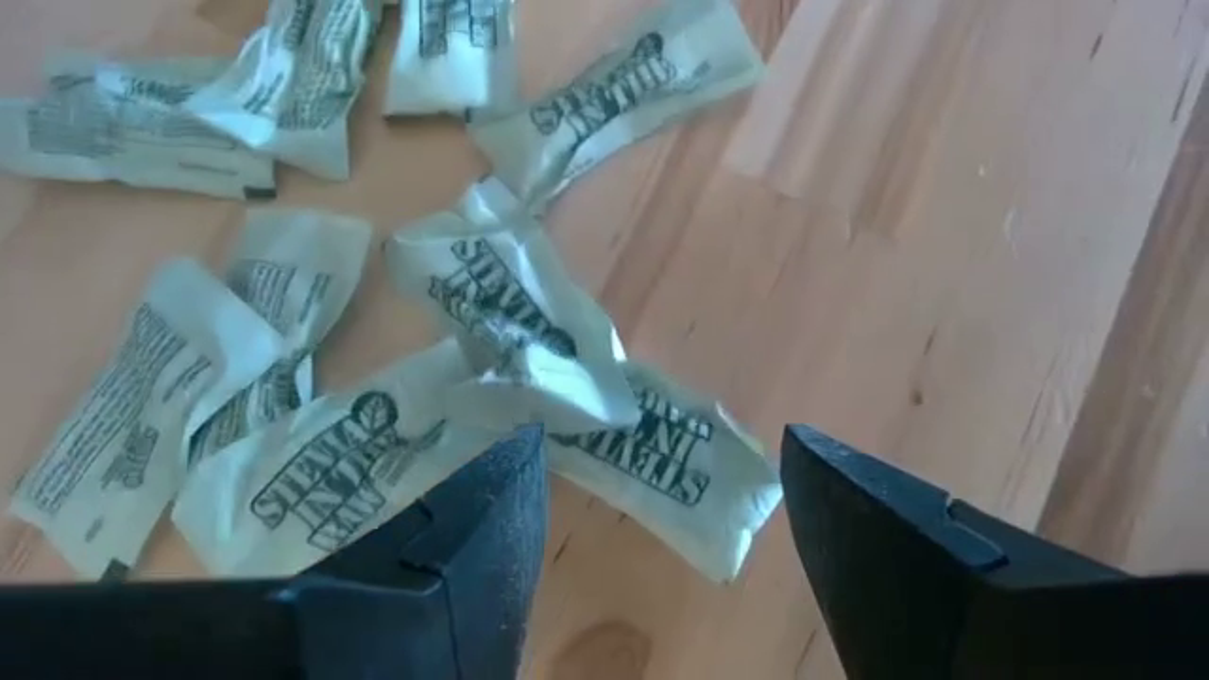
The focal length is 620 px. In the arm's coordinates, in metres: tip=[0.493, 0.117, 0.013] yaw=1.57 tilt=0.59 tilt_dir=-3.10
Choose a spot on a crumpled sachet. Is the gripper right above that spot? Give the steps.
Crumpled sachet: at (565, 386)
Going straight down, the gripper lands at: (670, 448)
Offset right in the image ≈ -0.019 m
Offset up in the image ≈ 0.010 m
Image right, in the arm's axes = (cos(yaw), sin(yaw)) = (cos(1.57), sin(1.57)) = (0.001, 1.000)
Image up, in the arm's axes = (-sin(yaw), cos(yaw)) = (-1.000, 0.001)
Move = offset right × image right + offset up × image up = -0.019 × (0.001, 1.000) + 0.010 × (-1.000, 0.001) = (-0.010, -0.019) m
Goal = tip + move = (0.493, 0.117) + (-0.010, -0.019) = (0.483, 0.098) m
Distance to move = √((-0.010)² + (-0.019)²) = 0.021 m
Lined up (within 0.02 m)? 0.021 ≥ 0.02, so no
